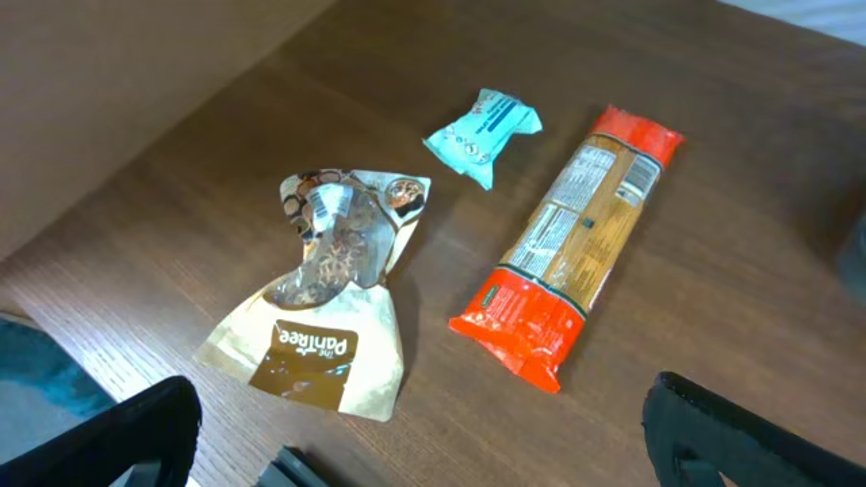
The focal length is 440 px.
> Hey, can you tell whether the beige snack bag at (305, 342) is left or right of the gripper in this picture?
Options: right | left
left
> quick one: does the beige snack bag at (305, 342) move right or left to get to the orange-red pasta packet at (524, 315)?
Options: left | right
right
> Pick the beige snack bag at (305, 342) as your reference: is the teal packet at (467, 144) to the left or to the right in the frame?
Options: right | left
right
